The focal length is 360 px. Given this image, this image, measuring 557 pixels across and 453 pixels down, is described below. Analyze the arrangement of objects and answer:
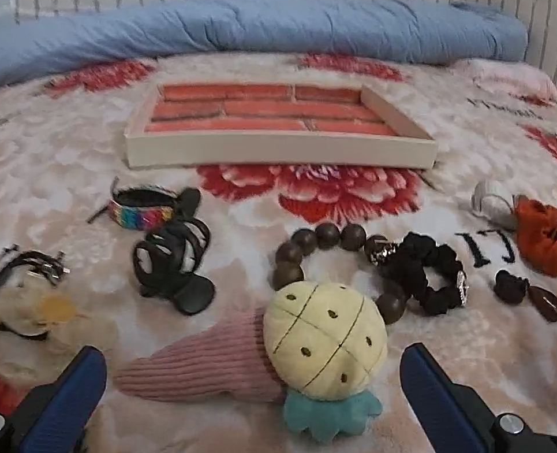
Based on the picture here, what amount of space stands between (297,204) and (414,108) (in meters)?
0.377

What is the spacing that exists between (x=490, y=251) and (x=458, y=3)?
4.356 ft

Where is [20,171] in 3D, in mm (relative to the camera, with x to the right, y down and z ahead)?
(-285, -66, 320)

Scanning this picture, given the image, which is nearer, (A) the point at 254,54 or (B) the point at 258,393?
(B) the point at 258,393

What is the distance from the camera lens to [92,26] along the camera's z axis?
2.396 ft

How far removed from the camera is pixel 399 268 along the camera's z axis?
21.4 cm

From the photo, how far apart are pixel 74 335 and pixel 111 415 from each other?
0.046m

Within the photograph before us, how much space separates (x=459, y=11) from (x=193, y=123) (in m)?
1.053

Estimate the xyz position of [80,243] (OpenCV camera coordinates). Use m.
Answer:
(-0.149, 0.011, 0.240)

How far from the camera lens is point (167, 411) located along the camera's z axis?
5.66 inches

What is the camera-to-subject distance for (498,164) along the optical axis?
41.0 centimetres

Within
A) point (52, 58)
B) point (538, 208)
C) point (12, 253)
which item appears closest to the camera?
point (12, 253)

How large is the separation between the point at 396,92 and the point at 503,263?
0.435m

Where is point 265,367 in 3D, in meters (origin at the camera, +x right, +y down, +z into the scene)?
(-0.005, 0.064, 0.153)

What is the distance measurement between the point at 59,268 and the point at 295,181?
21.8cm

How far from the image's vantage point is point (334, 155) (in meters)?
0.353

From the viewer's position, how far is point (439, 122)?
0.510 meters

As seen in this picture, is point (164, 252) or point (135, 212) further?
point (135, 212)

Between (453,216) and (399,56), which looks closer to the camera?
(453,216)

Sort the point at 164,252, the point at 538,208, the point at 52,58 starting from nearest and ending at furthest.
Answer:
1. the point at 164,252
2. the point at 538,208
3. the point at 52,58

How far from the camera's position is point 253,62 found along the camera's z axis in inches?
29.37

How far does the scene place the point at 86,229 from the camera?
0.253 m

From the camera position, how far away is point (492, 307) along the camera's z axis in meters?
0.211
